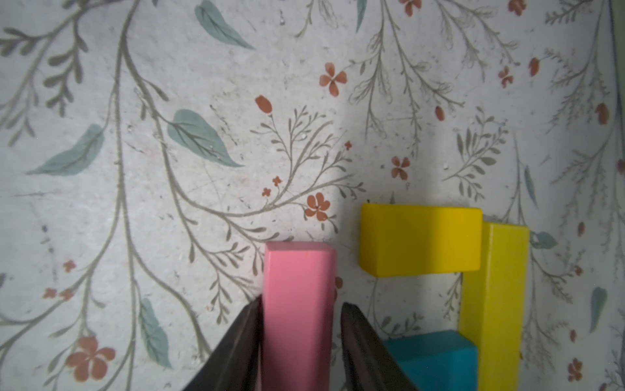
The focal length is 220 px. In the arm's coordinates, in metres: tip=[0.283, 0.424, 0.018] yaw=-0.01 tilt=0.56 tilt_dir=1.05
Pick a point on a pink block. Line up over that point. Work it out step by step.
Pink block: pixel (297, 270)
Going straight down, the gripper lands at: (304, 316)
Error right in the image ≈ -0.006 m
Error up in the image ≈ 0.022 m
Image right, in the arm's axes = (cos(yaw), sin(yaw)) = (cos(-0.01), sin(-0.01)) = (1.000, -0.010)
Image up, in the arm's axes = (-sin(yaw), cos(yaw)) = (0.010, 1.000)
Move = error right × image right + error up × image up = -0.006 × (1.000, -0.010) + 0.022 × (0.010, 1.000) = (-0.006, 0.022) m
Goal = tip + move = (0.283, 0.424) + (-0.006, 0.022) = (0.277, 0.446) m
Length of the move = √((-0.006)² + 0.022²) = 0.023 m
Lined up before moving (within 0.02 m)? 0.023 ≥ 0.02, so no
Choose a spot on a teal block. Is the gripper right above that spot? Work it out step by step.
Teal block: pixel (435, 358)
Going straight down, the gripper lands at: (304, 316)
Error right in the image ≈ 0.064 m
Error up in the image ≈ -0.024 m
Image right, in the arm's axes = (cos(yaw), sin(yaw)) = (cos(-0.01), sin(-0.01)) = (1.000, -0.010)
Image up, in the arm's axes = (-sin(yaw), cos(yaw)) = (0.010, 1.000)
Move = error right × image right + error up × image up = 0.064 × (1.000, -0.010) + (-0.024) × (0.010, 1.000) = (0.064, -0.025) m
Goal = tip + move = (0.283, 0.424) + (0.064, -0.025) = (0.347, 0.399) m
Length of the move = √(0.064² + (-0.025)²) = 0.069 m
Lined up (within 0.02 m)? 0.069 ≥ 0.02, so no
